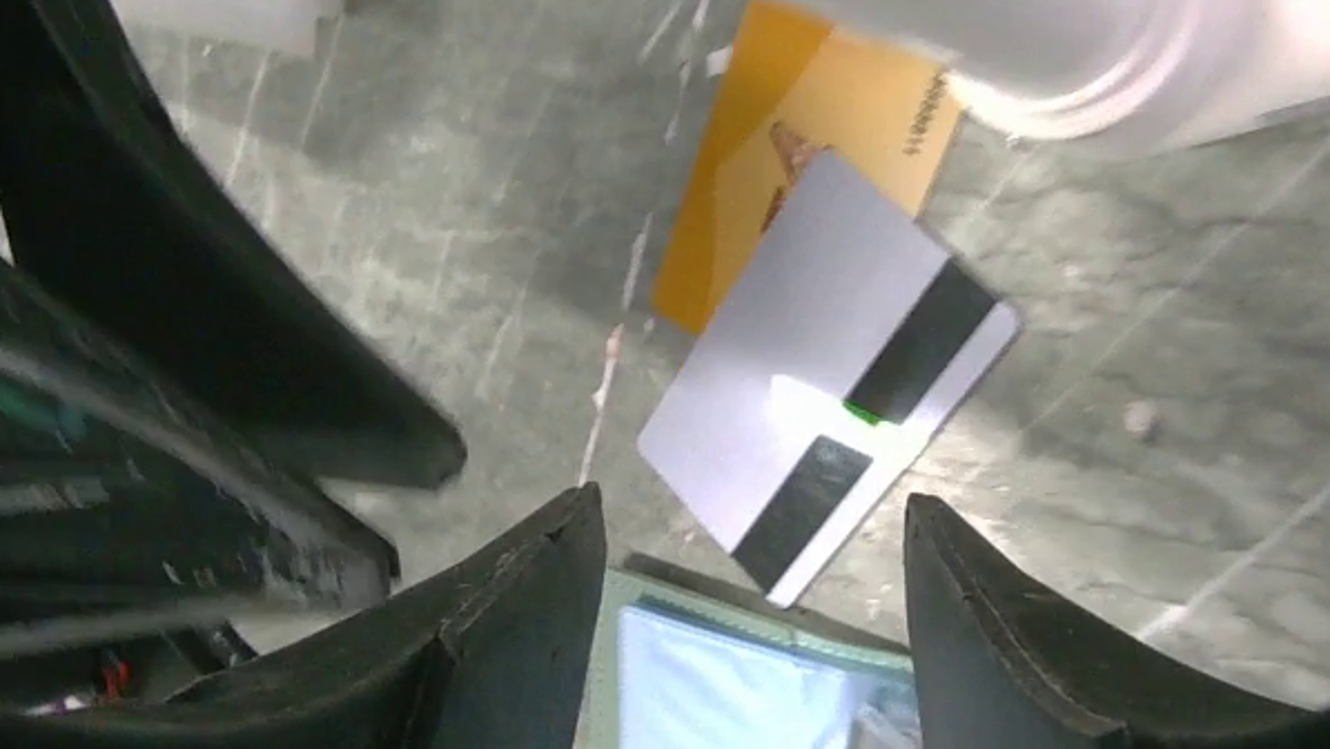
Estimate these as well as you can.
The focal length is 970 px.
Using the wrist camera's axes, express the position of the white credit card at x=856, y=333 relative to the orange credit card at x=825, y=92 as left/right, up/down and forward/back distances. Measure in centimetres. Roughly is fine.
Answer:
Right by 1 centimetre; down by 5 centimetres; forward by 0 centimetres
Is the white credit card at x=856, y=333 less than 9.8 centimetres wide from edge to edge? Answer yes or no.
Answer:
Yes
